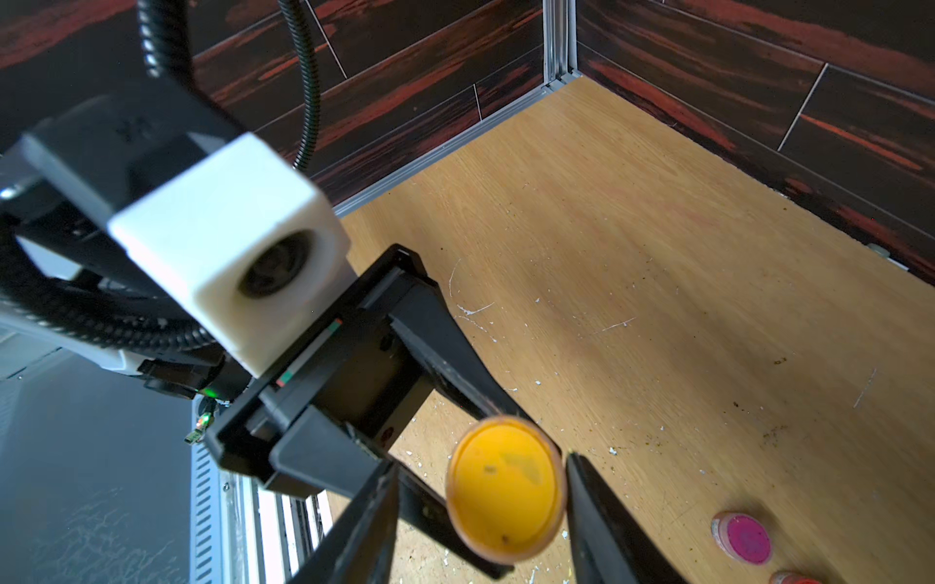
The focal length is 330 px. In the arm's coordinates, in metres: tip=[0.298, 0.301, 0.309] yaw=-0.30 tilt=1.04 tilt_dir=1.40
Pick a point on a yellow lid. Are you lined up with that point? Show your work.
Yellow lid: pixel (506, 485)
Going straight down, the gripper lands at: (475, 475)
Offset right in the image: about 0.009 m
Offset up in the image: about -0.002 m
Image right, in the arm's axes = (cos(yaw), sin(yaw)) = (cos(-0.30), sin(-0.30)) = (0.955, -0.296)
Image up, in the arm's axes = (-sin(yaw), cos(yaw)) = (0.296, 0.955)
Move = offset right * image right + offset up * image up = 0.009 * (0.955, -0.296) + (-0.002) * (0.296, 0.955) = (0.008, -0.005) m
Goal = tip + move = (0.298, 0.301) + (0.008, -0.005) = (0.306, 0.296) m
Distance to move = sqrt(0.008^2 + (-0.005)^2) = 0.009 m
Lined up (within 0.02 m)? 0.009 < 0.02, so yes
